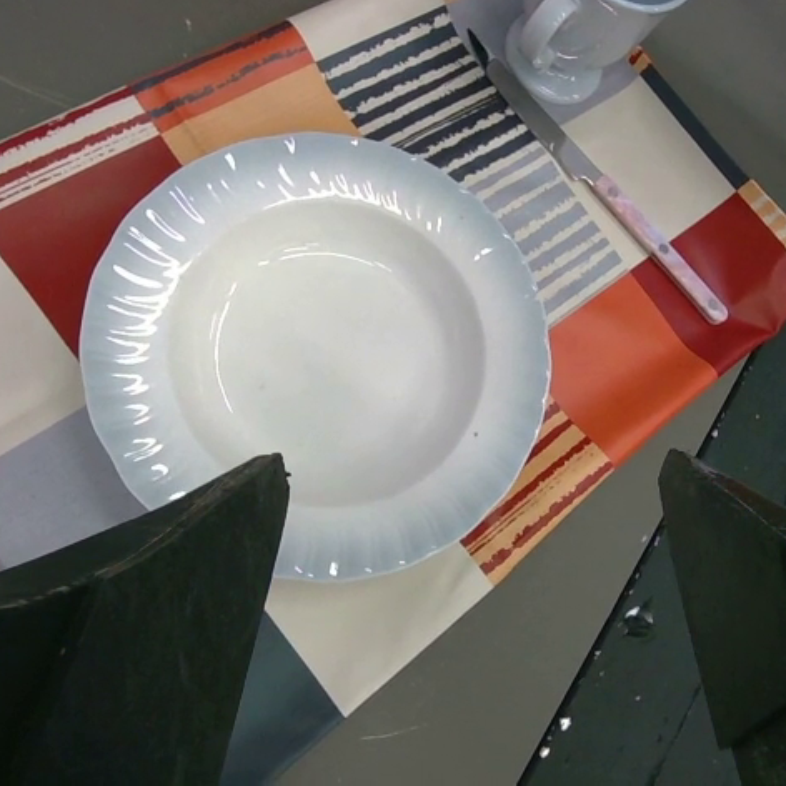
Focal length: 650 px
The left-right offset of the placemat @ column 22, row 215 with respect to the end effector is 0.208m left.
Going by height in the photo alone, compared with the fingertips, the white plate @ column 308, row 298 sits higher.
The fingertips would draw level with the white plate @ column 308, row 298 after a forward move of 0.160m.
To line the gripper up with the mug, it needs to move 0.053m right.
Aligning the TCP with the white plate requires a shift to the left.
